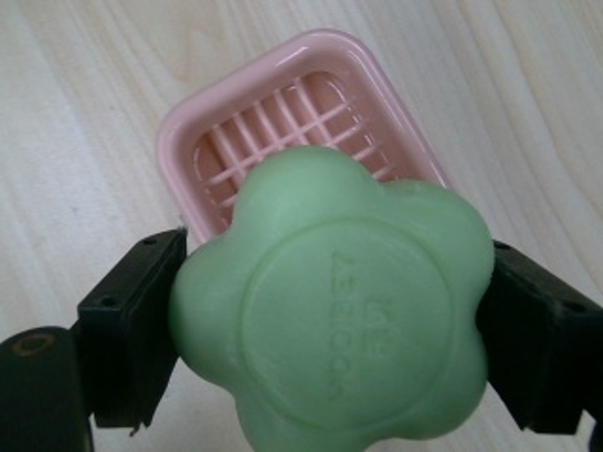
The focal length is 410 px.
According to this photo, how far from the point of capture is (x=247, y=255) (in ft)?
0.235

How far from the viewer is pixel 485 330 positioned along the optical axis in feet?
0.273

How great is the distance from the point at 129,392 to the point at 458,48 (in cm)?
18.0

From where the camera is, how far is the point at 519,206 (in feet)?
0.587

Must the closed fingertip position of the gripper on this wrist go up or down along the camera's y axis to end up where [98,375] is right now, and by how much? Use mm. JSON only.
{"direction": "down", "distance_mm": 18}

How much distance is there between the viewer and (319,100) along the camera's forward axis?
152 mm

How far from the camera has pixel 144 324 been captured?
0.069 metres

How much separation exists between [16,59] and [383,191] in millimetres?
176

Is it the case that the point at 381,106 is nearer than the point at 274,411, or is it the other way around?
the point at 274,411

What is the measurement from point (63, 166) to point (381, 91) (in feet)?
0.433

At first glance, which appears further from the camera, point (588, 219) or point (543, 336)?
point (588, 219)

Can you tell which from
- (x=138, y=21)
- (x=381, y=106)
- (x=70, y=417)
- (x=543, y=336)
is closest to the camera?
(x=70, y=417)

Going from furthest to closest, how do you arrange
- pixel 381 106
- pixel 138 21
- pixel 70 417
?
pixel 138 21 → pixel 381 106 → pixel 70 417

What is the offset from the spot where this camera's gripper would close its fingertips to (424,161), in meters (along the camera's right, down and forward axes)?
(0.040, -0.029, 0.032)

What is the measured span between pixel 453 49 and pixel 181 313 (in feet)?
0.535

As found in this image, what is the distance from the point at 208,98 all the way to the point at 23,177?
0.092 m

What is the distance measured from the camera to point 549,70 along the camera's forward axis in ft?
0.592

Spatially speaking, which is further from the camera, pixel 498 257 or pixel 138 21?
pixel 138 21

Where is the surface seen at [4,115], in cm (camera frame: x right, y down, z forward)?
(-12.6, -4.7, 16.5)

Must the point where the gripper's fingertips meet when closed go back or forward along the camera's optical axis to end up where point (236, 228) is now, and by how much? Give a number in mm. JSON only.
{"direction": "back", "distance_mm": 38}

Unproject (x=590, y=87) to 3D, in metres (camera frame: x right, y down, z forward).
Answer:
(0.124, -0.059, 0.181)

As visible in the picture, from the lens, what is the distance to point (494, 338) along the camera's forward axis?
8.1cm

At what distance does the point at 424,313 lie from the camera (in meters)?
0.071

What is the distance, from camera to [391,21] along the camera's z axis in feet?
0.579

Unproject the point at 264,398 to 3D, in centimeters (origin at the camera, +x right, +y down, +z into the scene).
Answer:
(-0.7, 3.0, 7.2)

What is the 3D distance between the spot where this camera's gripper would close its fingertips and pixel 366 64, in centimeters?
7.1

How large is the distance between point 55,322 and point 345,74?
15.3cm
